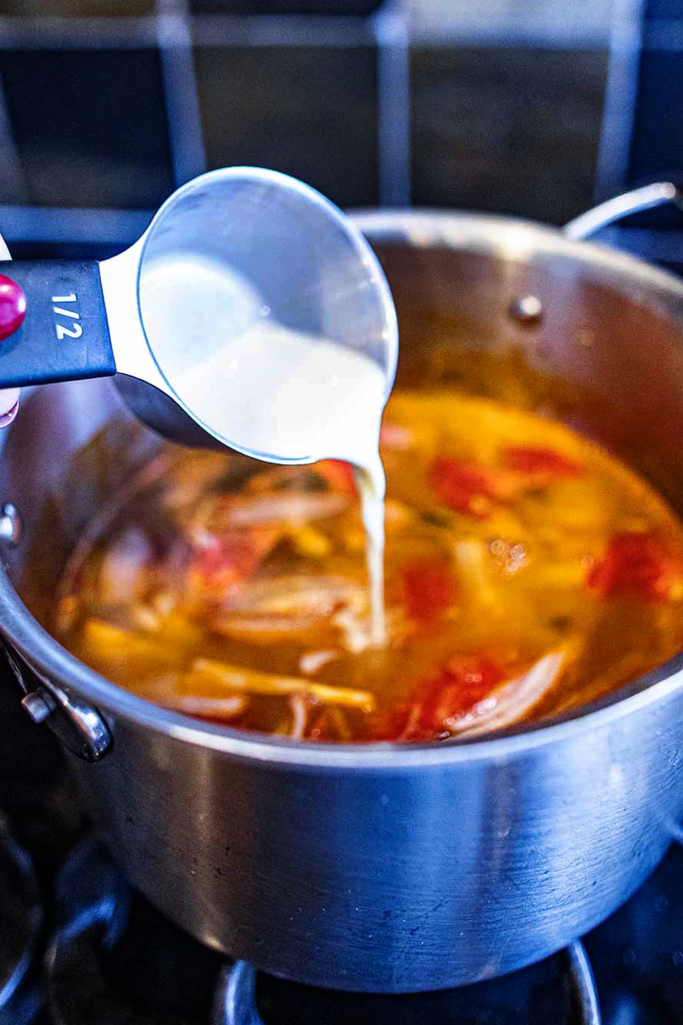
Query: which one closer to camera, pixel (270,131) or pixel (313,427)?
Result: In this photo, of pixel (270,131) and pixel (313,427), the one closer to the camera is pixel (313,427).
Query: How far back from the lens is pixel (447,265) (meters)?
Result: The camera's distance to pixel (447,265) comes out to 0.486 metres.
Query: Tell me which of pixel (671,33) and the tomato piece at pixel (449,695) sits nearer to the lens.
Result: Looking at pixel (671,33) and the tomato piece at pixel (449,695), what sits nearer the lens is the tomato piece at pixel (449,695).
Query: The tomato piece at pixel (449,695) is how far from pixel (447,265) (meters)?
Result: As the crow flies, pixel (447,265) to the tomato piece at pixel (449,695) is 0.141 metres.
